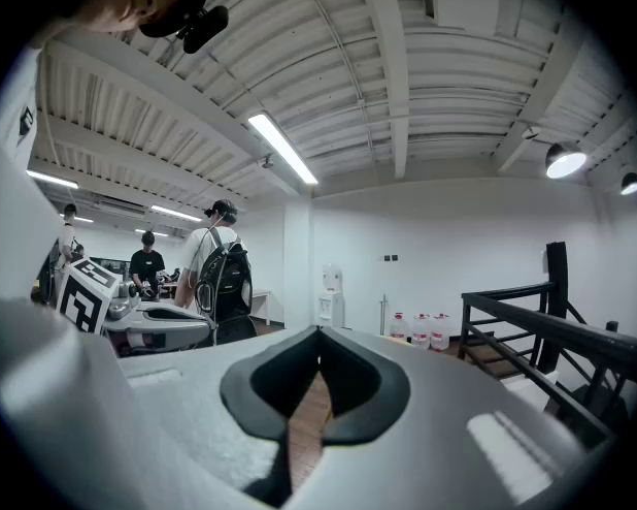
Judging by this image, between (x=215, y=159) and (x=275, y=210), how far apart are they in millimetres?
1484

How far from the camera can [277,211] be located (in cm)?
310.5

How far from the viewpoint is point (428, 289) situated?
6.516ft

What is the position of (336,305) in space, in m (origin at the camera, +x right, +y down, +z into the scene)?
(0.277, 0.770, 2.309)

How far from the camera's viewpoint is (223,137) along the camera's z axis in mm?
1324

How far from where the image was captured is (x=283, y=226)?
301.6 centimetres

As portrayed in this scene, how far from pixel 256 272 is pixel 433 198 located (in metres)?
3.590

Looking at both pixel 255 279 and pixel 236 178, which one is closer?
pixel 236 178

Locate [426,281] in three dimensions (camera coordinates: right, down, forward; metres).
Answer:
(1.593, 0.391, 2.013)

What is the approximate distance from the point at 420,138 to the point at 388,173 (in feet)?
2.485

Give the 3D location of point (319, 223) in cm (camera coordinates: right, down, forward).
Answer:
(1.0, -56.9, 276.1)

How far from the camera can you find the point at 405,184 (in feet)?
7.186

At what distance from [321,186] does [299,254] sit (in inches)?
52.59

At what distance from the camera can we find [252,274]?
3.252 meters

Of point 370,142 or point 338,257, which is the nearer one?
point 370,142

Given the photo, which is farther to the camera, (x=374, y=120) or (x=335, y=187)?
(x=335, y=187)

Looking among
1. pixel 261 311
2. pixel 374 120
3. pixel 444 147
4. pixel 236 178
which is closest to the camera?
pixel 374 120

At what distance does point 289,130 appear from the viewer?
1.634 metres

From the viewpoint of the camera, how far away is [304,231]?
264.6 centimetres

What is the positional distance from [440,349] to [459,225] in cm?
182.1

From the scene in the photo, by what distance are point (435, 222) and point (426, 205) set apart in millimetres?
296

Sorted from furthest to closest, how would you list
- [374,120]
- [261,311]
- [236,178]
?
[261,311]
[236,178]
[374,120]

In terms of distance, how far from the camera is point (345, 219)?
258.6 centimetres
